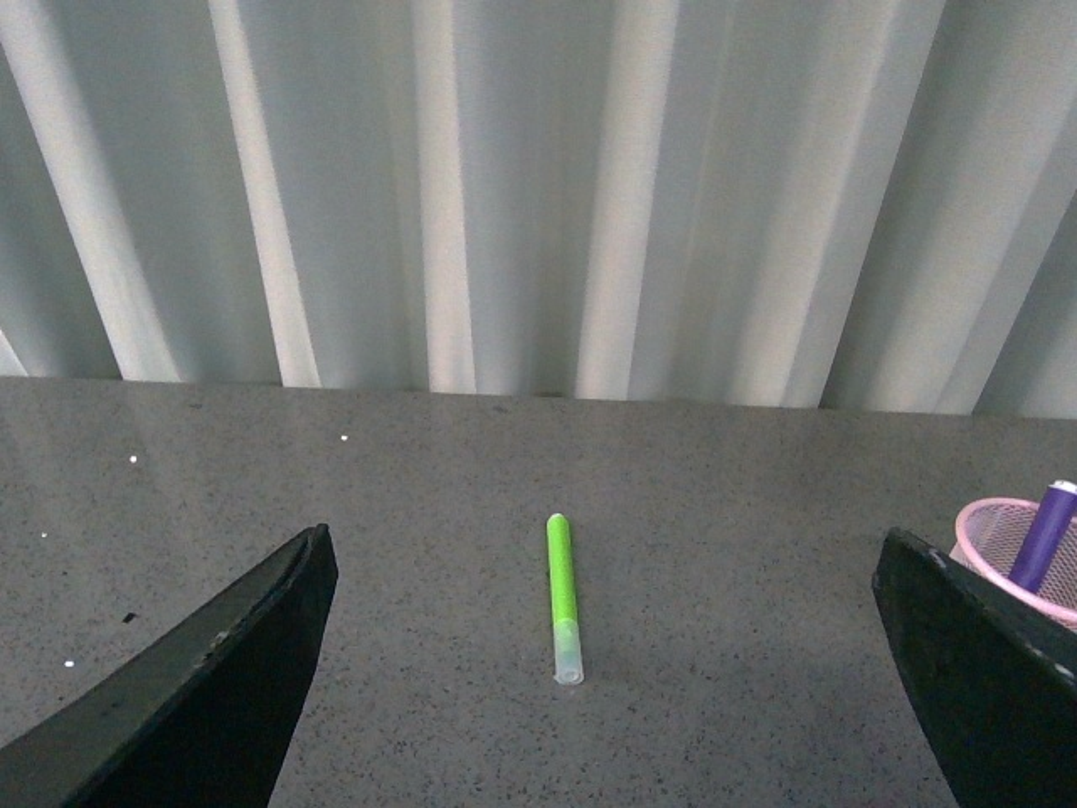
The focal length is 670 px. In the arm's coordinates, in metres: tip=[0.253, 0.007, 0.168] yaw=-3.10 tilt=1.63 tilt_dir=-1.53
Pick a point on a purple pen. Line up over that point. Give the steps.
Purple pen: at (1055, 512)
Spot straight below the gripper: below the image
Gap right in the image ≈ 0.297 m
Gap up in the image ≈ 0.234 m
Image right, in the arm's axes = (cos(yaw), sin(yaw)) = (cos(-3.10), sin(-3.10)) = (-0.999, -0.042)
Image up, in the arm's axes = (-sin(yaw), cos(yaw)) = (0.042, -0.999)
Move = gap right × image right + gap up × image up = 0.297 × (-0.999, -0.042) + 0.234 × (0.042, -0.999) = (-0.287, -0.246) m
New position = tip + move = (0.253, 0.007) + (-0.287, -0.246) = (-0.034, -0.239) m
Distance to move = √((-0.287)² + (-0.246)²) = 0.378 m
Already lined up (within 0.02 m)? 0.378 ≥ 0.02, so no
